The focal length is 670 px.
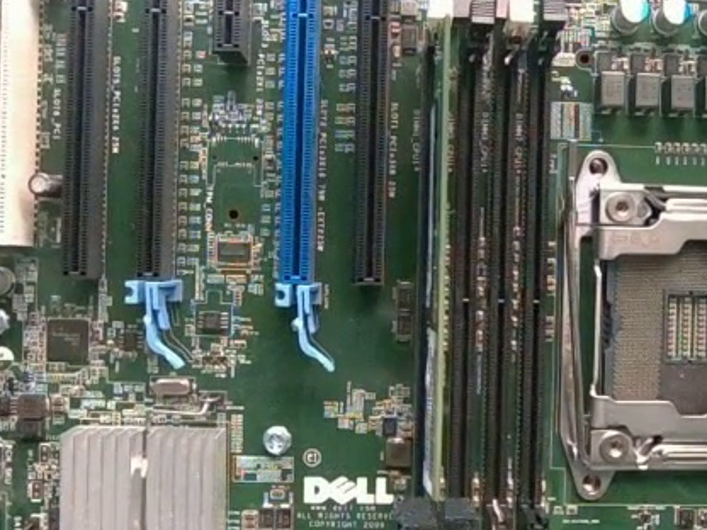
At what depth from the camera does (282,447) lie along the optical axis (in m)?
0.198

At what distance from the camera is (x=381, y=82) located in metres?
0.194

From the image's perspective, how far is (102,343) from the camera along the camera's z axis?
20.1 centimetres

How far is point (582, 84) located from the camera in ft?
0.645

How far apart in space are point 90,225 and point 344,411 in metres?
0.090

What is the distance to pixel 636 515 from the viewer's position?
0.639 feet

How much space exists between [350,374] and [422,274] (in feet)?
0.119

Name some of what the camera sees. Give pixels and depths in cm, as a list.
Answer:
- motherboard (254, 362): 20.0 cm
- empty processor socket (687, 315): 19.3 cm
- ram (441, 247): 16.7 cm

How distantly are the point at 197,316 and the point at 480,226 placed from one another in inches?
3.43

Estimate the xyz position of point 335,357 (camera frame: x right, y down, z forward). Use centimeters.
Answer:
(-0.5, 2.7, 19.9)

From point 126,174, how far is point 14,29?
49 mm

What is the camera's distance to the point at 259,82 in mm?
200

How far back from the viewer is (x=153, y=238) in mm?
192

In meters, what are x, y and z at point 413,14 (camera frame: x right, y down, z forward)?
(0.018, -0.074, 0.198)

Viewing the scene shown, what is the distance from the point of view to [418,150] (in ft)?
0.649
